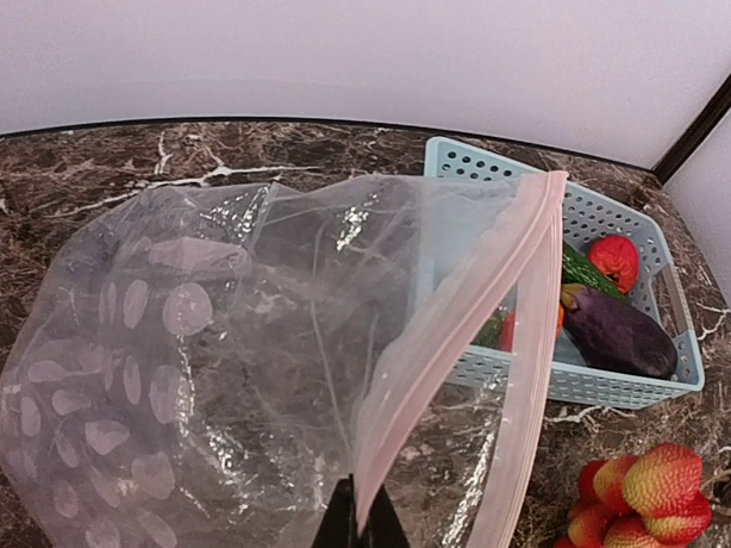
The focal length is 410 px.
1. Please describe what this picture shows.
A translucent plastic bag with a pale pink zip edge is held up by a dark gripper over a brown marbled surface, with a light blue basket of produce behind it and a bumpy red and yellow object at the lower right.
2. Please tell me the depth of the light blue basket at column 599, row 383 as seen from the camera. In m, please. A rough figure will do. Tell me briefly.
It's 0.28m away.
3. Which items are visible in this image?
A clear plastic bag, a light blue basket, an eggplant, other red and green produce, a bumpy red and yellow object, and dark gripper tips are visible.
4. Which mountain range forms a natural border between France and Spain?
The Pyrenees
5. Tell me if the point at column 612, row 260 is nearer to the camera than 0.89m. (Y/N)
Y
